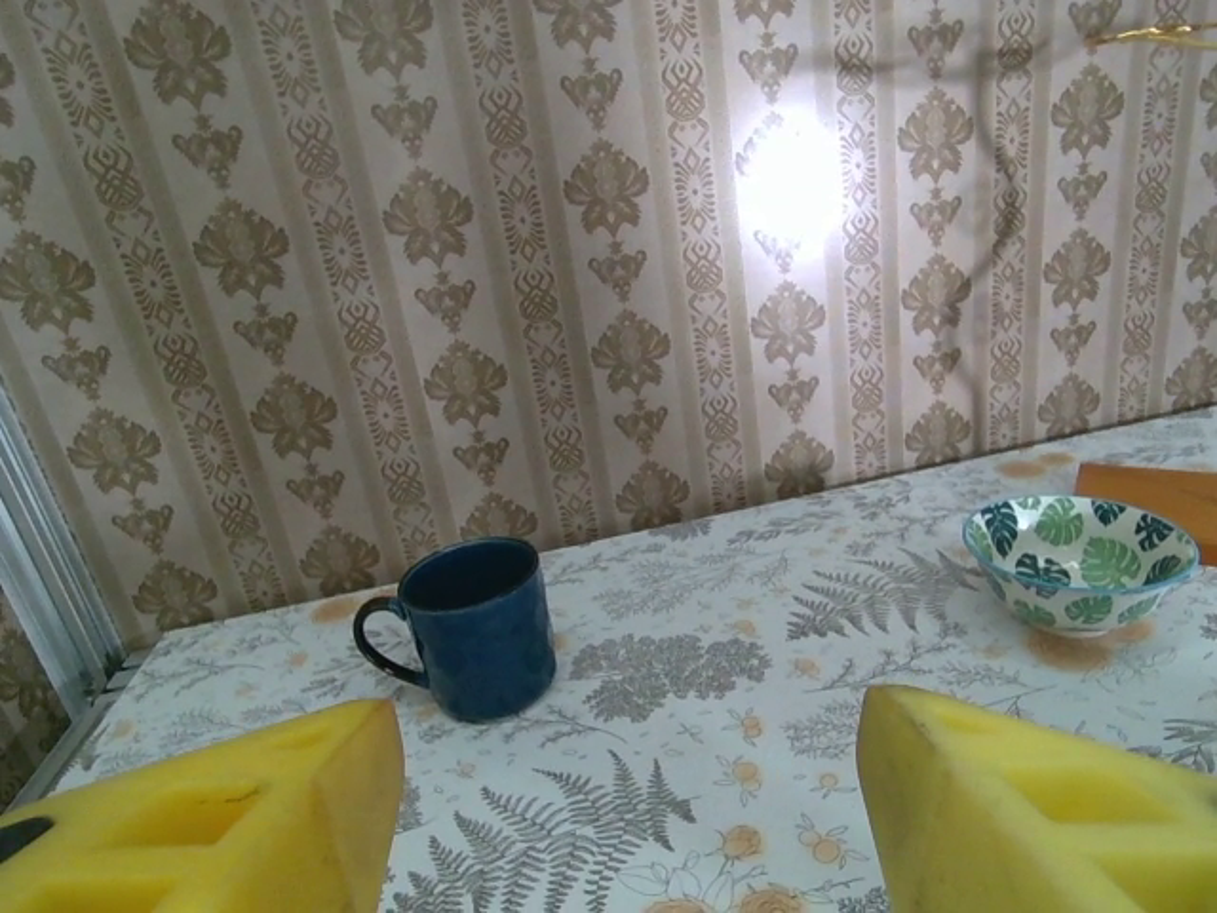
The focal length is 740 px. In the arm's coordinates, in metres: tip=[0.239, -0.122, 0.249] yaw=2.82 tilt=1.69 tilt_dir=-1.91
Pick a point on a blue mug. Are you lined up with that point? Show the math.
Blue mug: pixel (476, 670)
Going straight down, the gripper lands: below the picture
Error right in the picture ≈ -0.112 m
Error up in the picture ≈ 0.298 m
Picture right, in the arm's axes = (cos(yaw), sin(yaw)) = (cos(2.82), sin(2.82)) = (-0.949, 0.316)
Picture up, in the arm's axes = (-sin(yaw), cos(yaw)) = (-0.316, -0.949)
Move = error right · picture right + error up · picture up = -0.112 · (-0.949, 0.316) + 0.298 · (-0.316, -0.949) = (0.012, -0.318) m
New position = tip + move = (0.239, -0.122) + (0.012, -0.318) = (0.251, -0.440) m
Length of the move = √(0.012² + (-0.318)²) = 0.318 m
Lined up (within 0.02 m)? 0.318 ≥ 0.02, so no
